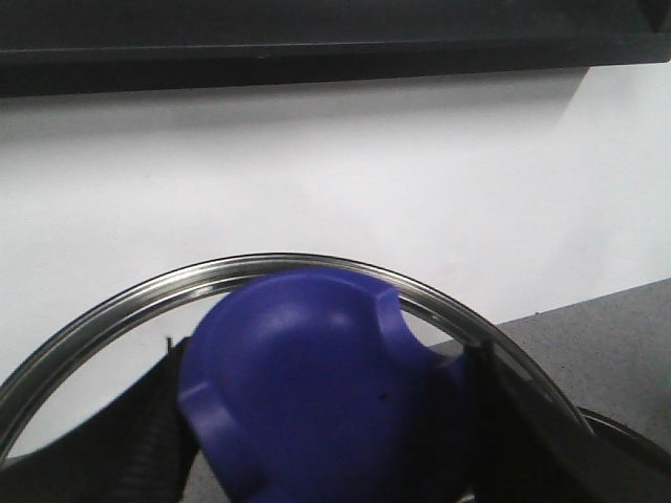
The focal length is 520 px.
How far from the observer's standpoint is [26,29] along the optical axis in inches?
8.49

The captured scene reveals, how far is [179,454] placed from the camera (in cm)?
9.2

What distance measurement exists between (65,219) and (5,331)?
0.091 meters

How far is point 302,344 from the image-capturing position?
0.111m

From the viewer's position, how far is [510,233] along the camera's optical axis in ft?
1.670

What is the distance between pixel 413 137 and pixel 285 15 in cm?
16.9

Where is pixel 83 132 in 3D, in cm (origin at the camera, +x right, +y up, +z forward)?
(-14.7, 5.7, 30.3)

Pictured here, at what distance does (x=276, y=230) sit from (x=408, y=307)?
0.733 feet

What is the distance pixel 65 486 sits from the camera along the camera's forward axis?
0.061 m

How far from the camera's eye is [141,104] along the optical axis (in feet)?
1.016

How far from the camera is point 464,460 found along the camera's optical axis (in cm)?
9.5

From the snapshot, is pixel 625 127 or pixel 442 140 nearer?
pixel 442 140

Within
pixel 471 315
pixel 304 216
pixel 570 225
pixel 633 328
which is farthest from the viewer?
pixel 633 328

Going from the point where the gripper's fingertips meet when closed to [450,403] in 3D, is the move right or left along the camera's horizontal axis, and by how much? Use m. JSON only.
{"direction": "right", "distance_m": 0.023}

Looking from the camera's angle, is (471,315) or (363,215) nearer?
(471,315)

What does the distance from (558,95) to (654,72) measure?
11.3cm

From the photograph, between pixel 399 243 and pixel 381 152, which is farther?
pixel 399 243

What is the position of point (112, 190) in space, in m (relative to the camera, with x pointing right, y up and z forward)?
(-0.140, 0.025, 0.326)

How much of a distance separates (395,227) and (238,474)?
36.8cm

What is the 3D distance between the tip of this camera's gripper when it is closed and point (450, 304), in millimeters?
78

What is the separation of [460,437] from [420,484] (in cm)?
1.2

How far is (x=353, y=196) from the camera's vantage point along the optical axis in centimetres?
40.8

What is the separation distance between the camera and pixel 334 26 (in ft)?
0.896

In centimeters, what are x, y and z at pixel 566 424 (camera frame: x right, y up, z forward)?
(3.5, -3.0, 8.0)

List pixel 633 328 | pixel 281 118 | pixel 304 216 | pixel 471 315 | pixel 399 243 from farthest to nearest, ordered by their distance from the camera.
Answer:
pixel 633 328 → pixel 399 243 → pixel 304 216 → pixel 281 118 → pixel 471 315

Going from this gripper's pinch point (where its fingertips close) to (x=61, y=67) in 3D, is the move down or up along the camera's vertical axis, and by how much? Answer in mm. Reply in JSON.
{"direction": "up", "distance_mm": 103}

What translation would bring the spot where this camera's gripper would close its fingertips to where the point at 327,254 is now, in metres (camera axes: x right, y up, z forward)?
(-0.007, 0.014, 0.308)
